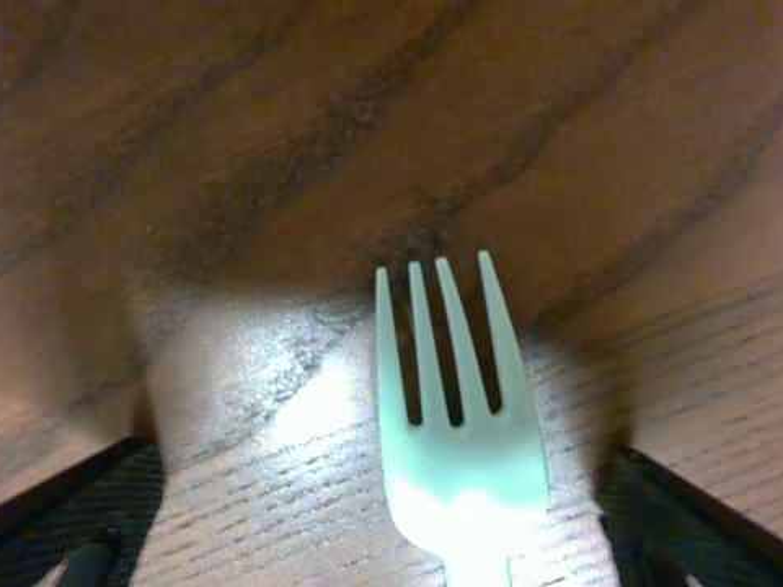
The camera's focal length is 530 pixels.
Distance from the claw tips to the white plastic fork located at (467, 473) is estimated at 21 millimeters.
